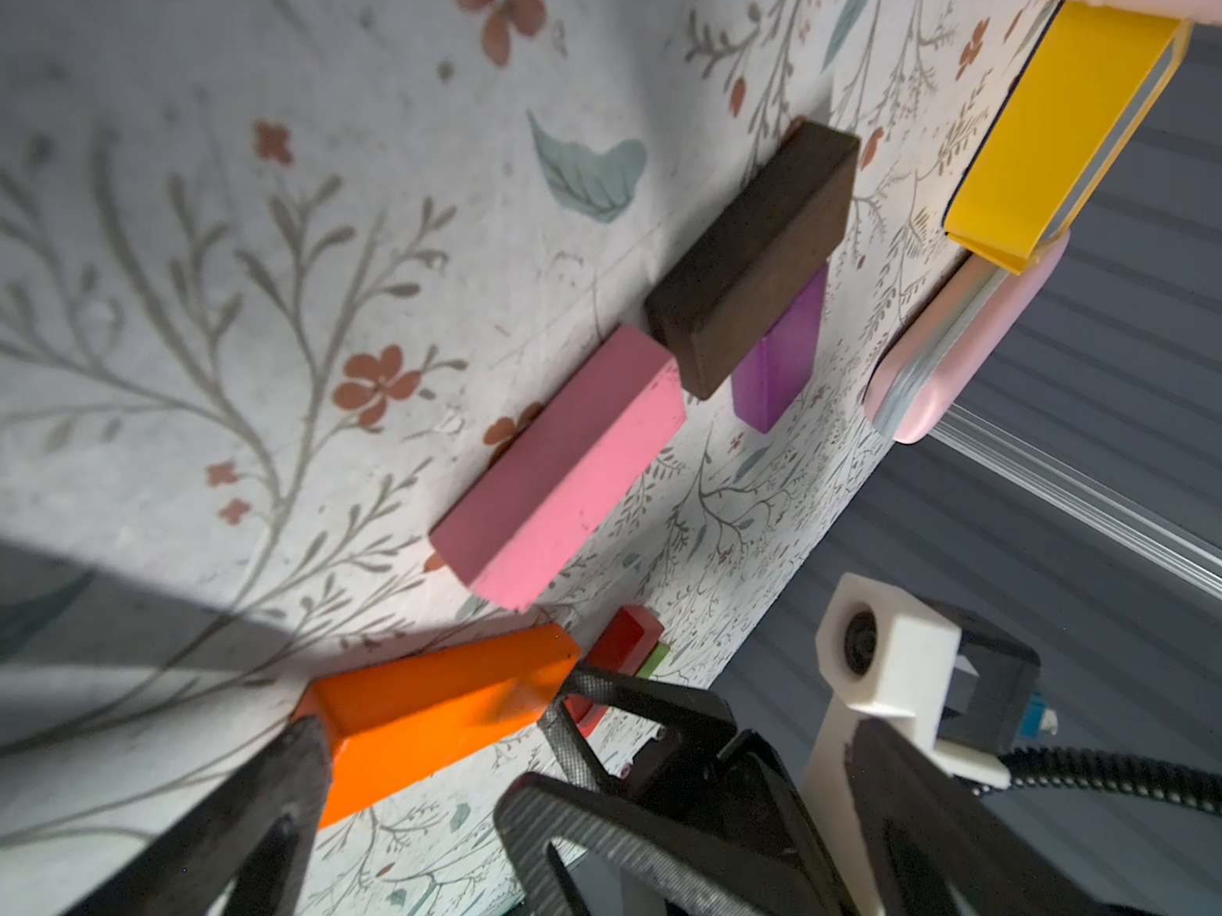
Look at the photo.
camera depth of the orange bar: 11.5 cm
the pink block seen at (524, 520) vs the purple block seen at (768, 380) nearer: The pink block
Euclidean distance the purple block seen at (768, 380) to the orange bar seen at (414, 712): 12.8 cm
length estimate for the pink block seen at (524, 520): 5.9 cm
